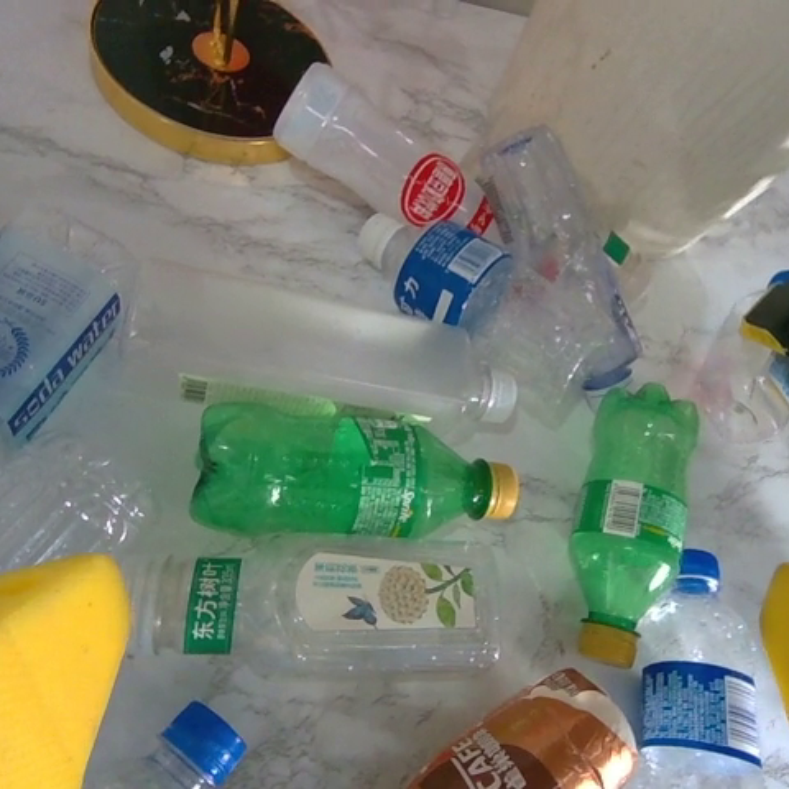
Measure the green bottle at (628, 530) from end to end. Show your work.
True size ~ 16.0 cm
Edge pixels: (602, 661), (658, 385)
Apparent size = sqrt((658 - 602)**2 + (661 - 385)**2) = 282 px
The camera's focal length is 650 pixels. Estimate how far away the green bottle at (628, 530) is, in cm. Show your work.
Depth = focal length * true size / apparent size = 650 * 16.0 / 282 = 36.9 cm
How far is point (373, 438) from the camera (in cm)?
30.1
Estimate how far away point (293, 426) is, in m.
0.297
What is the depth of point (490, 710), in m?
0.326
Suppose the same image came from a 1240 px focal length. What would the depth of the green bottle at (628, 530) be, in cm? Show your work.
Depth = focal length * true size / apparent size = 1240 * 16.0 / 282 = 70.4 cm
